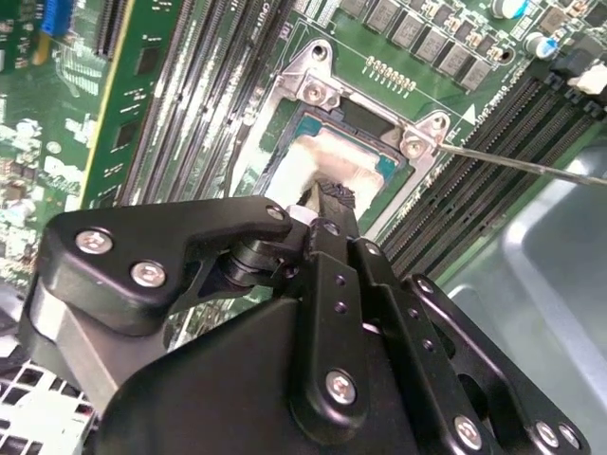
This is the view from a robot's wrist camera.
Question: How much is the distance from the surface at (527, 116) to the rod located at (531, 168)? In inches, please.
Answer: ~1.9 in

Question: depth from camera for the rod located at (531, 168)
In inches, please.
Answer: ~4.4 in

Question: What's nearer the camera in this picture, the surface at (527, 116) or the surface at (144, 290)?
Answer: the surface at (144, 290)

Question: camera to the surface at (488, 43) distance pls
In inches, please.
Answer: ~5.3 in

